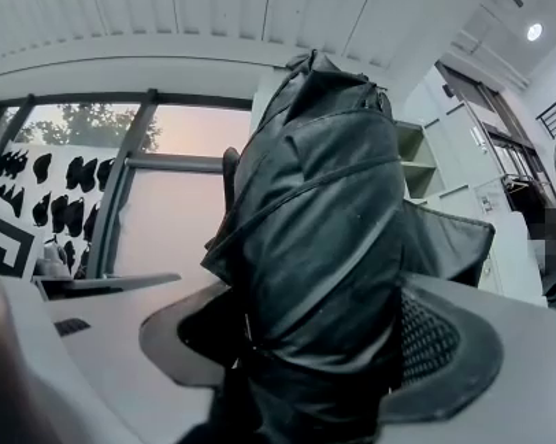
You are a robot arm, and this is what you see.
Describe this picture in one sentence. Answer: A folded dark umbrella stands upright close to the camera, between the dark jaws of a gripper, in a bright room with large windows.
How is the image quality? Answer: Slightly soft, with muted colours and wide-angle distortion
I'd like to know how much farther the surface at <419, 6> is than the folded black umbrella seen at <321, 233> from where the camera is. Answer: Approximately 70.0 centimeters.
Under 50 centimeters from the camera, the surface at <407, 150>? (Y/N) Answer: N.
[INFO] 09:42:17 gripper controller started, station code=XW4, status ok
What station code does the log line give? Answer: The station code in the log line is XW4.
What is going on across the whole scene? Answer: A wrapped, dark umbrella fills the middle of the view, with the dark, curved parts of a gripper on either side of it. Behind it is a room with a pale ceiling, open shelves and large dark-framed windows. A tree and a pale sky can be seen outside, and a white surface with rows of dark shapes is on the left.
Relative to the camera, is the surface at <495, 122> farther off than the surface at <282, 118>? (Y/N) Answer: Y.
